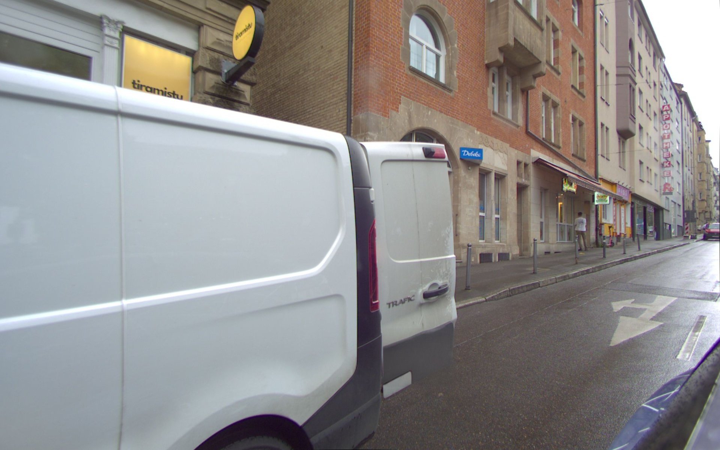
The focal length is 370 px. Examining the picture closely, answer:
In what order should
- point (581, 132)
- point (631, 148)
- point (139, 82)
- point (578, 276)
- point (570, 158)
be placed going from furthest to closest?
point (631, 148), point (581, 132), point (570, 158), point (578, 276), point (139, 82)

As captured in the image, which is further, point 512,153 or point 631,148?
point 631,148

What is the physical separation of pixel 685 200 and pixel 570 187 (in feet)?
146

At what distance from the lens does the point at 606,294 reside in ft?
25.8

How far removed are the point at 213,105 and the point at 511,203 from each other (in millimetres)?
13746

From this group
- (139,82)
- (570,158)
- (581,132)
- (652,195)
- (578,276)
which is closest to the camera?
(139,82)

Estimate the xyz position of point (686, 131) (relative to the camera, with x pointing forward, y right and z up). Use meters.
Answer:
(50.10, 44.50, 11.59)

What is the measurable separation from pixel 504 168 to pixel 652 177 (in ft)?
87.8

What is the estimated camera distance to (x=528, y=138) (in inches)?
580

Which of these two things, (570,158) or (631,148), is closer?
(570,158)

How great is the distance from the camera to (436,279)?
8492 millimetres

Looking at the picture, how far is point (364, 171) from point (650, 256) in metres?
20.6

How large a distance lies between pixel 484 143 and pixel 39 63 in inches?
491

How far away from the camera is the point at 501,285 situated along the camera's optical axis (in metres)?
7.84

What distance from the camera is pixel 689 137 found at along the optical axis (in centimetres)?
5439

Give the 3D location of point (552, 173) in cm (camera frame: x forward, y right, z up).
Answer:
(1635, 866, 199)

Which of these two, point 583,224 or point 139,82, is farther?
point 583,224

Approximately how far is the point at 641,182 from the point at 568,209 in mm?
14242

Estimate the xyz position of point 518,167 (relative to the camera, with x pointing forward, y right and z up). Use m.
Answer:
(14.46, 6.34, 1.97)

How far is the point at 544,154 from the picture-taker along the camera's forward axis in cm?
1575

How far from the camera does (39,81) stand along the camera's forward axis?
1.01 meters

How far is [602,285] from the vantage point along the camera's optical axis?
361 inches

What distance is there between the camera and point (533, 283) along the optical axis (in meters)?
8.42
